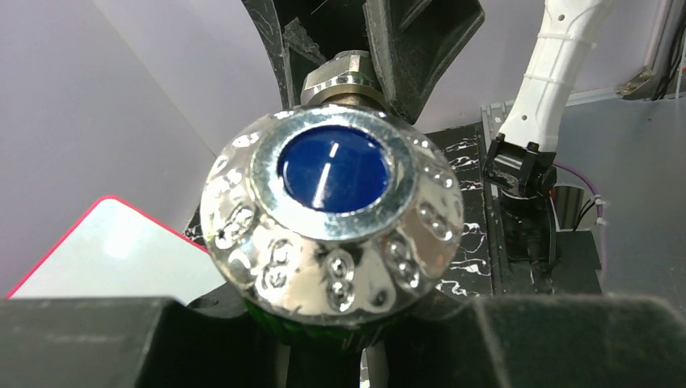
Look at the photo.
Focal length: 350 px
Kindly provide the distance between the spot at pixel (31, 111) and the spot at pixel (223, 73).
(a) 182 millimetres (b) 259 millimetres (c) 369 millimetres (d) 526 millimetres
c
camera to the spot at pixel (471, 160) distance pls
(a) 1332 millimetres (b) 684 millimetres
b
Which of the spot at pixel (223, 73) and the spot at pixel (31, 111) is the camera farther from?
(a) the spot at pixel (31, 111) (b) the spot at pixel (223, 73)
b
What's the distance from my viewpoint to the spot at pixel (467, 248)?
(a) 55 millimetres (b) 259 millimetres (c) 119 millimetres (d) 561 millimetres
d
If I drew a straight line from the spot at pixel (467, 248) to the spot at pixel (646, 73), how long would it be?
(a) 4861 millimetres (b) 2218 millimetres (c) 462 millimetres (d) 1012 millimetres
c
Which has more distance from the camera: the spot at pixel (646, 73) or the spot at pixel (190, 177)?
(a) the spot at pixel (646, 73) (b) the spot at pixel (190, 177)
b
Depth reading at the spot at pixel (420, 259)?
(a) 19 millimetres (b) 28 millimetres (c) 42 millimetres
c
